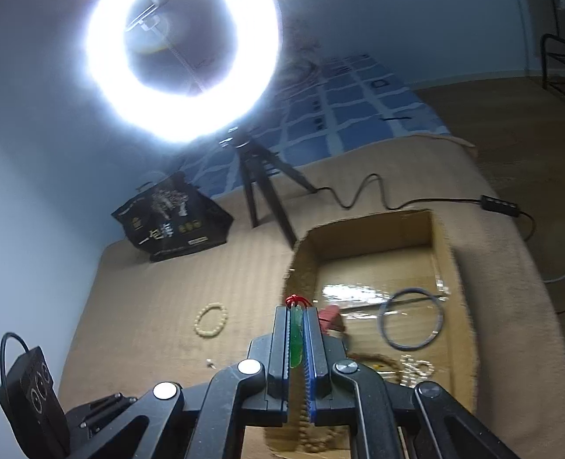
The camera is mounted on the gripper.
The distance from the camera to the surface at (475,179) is 35 centimetres.
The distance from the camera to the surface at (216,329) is 37 centimetres.
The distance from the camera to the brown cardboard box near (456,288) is 21 centimetres.
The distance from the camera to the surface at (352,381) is 7 centimetres.
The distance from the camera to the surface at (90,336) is 51 centimetres.
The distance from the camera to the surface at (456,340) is 20 centimetres.
